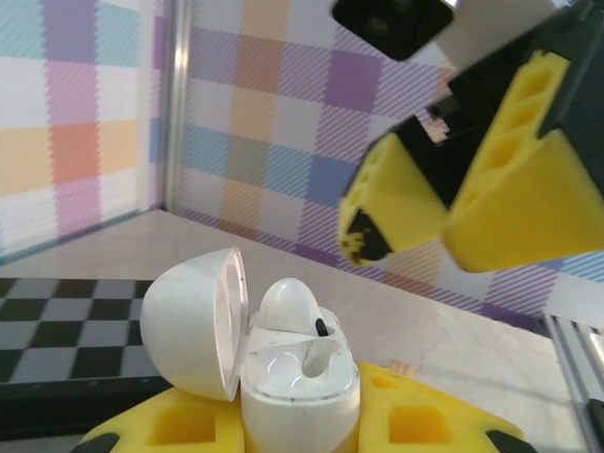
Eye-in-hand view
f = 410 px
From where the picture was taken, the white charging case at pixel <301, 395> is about 0.060 meters away.
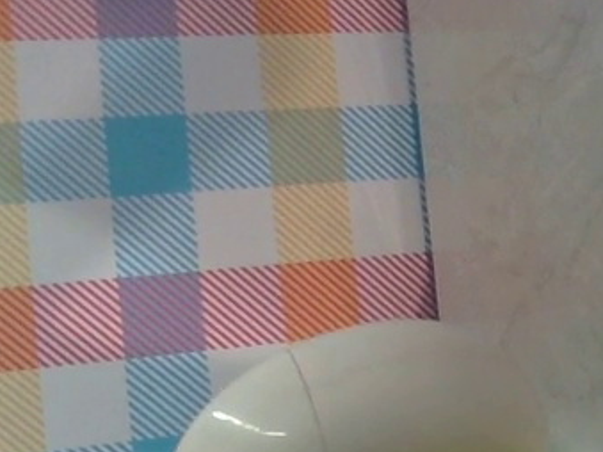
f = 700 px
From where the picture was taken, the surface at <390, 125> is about 0.828 meters away.
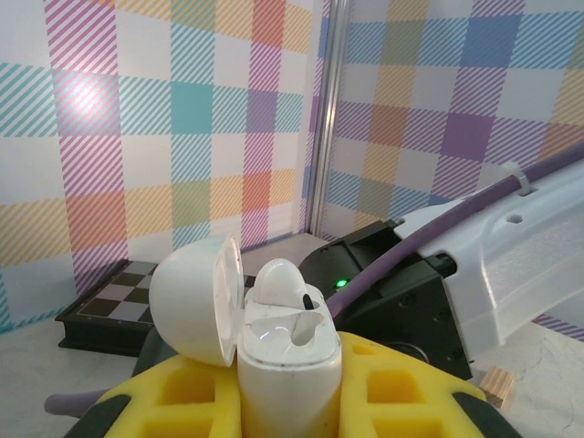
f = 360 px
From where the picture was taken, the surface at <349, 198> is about 0.936 meters away.
